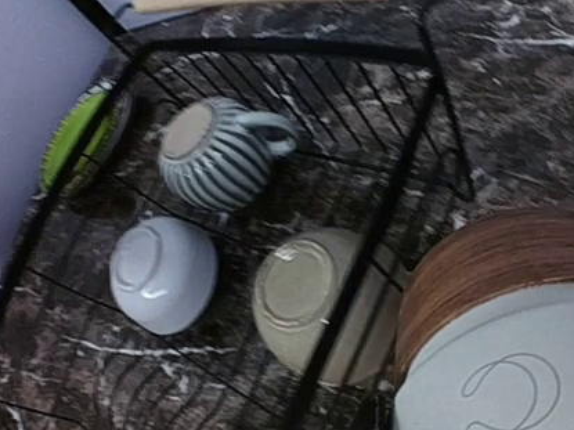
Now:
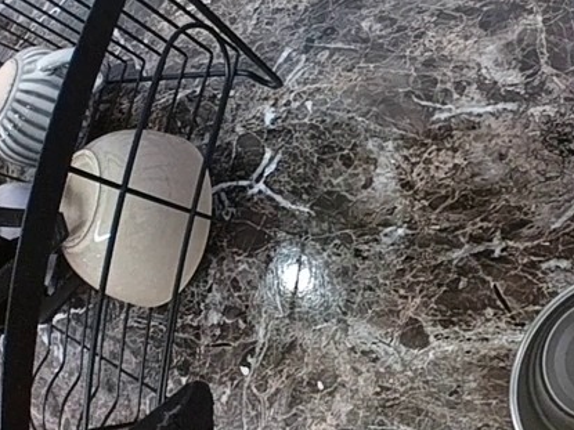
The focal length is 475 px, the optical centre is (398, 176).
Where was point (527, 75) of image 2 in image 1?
out of view
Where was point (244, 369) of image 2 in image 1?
out of view
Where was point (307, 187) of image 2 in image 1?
hidden
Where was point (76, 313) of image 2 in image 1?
[214, 351]
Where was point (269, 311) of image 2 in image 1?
hidden
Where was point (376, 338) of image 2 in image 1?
hidden
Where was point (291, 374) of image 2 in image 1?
out of view
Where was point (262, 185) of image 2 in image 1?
hidden
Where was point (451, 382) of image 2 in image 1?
out of view
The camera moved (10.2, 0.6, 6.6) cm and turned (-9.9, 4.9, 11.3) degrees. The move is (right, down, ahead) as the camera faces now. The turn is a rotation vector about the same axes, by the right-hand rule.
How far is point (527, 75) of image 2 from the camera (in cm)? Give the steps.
In image 1: out of view, so can't triangulate
Estimated depth ≈ 25.5 cm
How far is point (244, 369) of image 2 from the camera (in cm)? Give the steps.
In image 1: out of view, so can't triangulate
Estimated depth ≈ 26.2 cm
